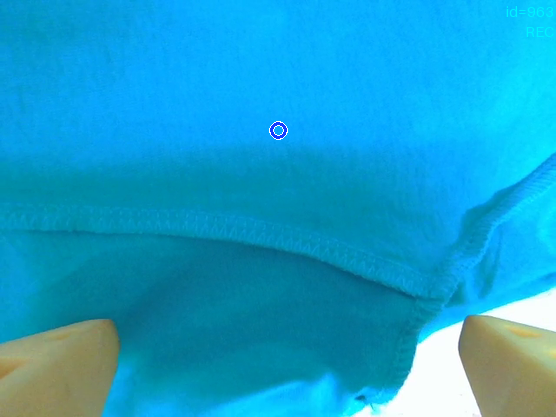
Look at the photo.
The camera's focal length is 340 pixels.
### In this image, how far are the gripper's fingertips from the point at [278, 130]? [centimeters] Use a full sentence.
The point at [278, 130] lies roughly 5.9cm from the fingertips.

